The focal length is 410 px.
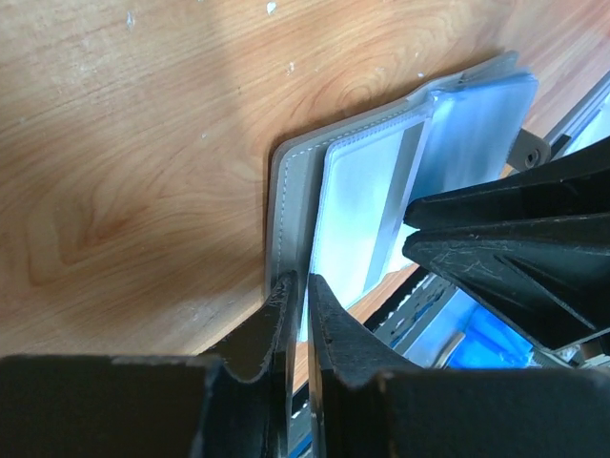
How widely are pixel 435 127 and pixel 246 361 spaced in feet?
0.403

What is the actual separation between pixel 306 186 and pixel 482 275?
0.315 feet

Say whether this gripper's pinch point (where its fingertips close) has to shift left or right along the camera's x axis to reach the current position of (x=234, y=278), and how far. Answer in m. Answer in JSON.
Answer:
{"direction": "left", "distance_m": 0.021}

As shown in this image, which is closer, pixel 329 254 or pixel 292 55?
pixel 292 55

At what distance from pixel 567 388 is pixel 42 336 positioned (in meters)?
0.097

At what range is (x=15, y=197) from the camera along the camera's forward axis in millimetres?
70

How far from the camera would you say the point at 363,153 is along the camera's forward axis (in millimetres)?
132

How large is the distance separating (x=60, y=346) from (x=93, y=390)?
2.95 inches

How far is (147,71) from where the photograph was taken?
7.6 centimetres

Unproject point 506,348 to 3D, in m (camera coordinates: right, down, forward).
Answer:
(0.355, 0.211, 0.719)

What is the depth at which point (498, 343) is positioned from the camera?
0.726 metres

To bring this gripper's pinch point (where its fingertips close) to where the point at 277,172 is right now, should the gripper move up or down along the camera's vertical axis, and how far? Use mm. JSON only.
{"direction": "up", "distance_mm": 34}

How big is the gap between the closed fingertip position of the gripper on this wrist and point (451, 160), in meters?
0.091

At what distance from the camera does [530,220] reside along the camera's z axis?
0.515ft

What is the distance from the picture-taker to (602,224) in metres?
0.143

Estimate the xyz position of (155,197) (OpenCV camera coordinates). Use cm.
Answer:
(-3.3, -0.7, 9.2)

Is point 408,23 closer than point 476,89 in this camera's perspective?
Yes

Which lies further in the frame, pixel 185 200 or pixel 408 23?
pixel 408 23

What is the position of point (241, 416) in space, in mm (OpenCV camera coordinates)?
(-7, 21, 45)

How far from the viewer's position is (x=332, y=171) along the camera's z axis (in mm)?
125

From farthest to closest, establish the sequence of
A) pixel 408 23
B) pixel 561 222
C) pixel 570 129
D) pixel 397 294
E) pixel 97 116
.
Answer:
pixel 570 129 > pixel 397 294 > pixel 561 222 > pixel 408 23 > pixel 97 116

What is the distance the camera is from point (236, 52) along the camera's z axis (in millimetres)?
88

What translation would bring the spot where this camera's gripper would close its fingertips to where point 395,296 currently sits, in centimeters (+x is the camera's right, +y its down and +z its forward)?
(6.8, 3.1, 15.8)

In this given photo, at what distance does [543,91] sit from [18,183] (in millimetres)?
338

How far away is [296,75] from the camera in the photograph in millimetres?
105

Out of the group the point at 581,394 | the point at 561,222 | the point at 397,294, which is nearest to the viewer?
the point at 581,394
